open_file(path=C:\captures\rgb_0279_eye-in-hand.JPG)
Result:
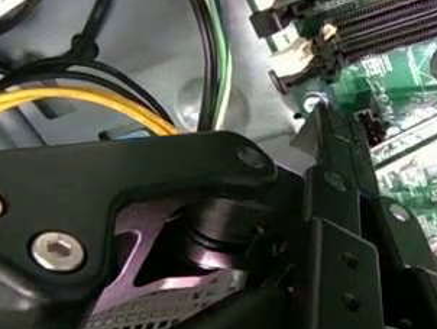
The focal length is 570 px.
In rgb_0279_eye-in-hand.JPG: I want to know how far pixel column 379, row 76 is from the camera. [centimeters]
Roughly 17.3 cm.
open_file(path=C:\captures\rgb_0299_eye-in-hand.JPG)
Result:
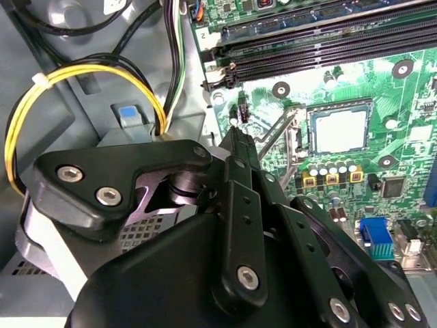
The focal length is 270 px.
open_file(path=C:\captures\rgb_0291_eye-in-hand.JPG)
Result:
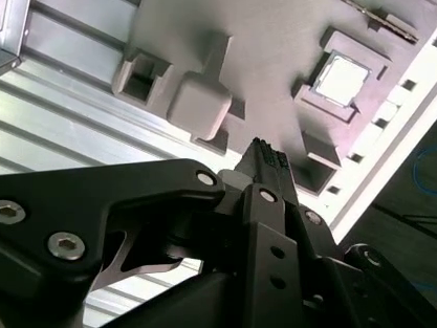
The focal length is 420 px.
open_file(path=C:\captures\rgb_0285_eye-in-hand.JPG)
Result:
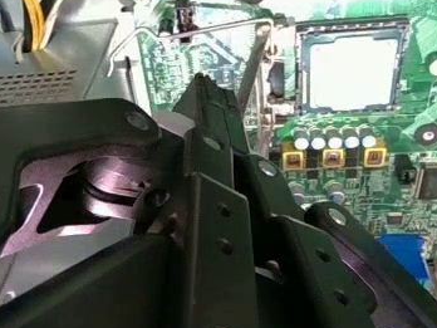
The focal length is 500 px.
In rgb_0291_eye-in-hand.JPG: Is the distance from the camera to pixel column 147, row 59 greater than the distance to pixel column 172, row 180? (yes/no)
yes
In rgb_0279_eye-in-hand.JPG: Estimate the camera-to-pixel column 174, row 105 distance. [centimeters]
It's about 21.2 cm away.
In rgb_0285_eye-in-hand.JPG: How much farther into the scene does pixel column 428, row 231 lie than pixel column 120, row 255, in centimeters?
Around 19.6 cm deeper.
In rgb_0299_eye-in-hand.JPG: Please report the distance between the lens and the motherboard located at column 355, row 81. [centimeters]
It's about 17.7 cm away.
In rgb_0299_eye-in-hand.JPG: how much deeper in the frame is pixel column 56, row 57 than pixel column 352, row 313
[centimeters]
Estimated 12.7 cm.
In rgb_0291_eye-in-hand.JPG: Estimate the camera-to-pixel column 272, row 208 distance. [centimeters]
It's about 11.8 cm away.
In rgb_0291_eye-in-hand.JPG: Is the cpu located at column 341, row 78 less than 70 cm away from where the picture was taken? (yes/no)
yes
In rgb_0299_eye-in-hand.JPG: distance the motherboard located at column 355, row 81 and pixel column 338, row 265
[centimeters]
Approximately 12.9 cm.
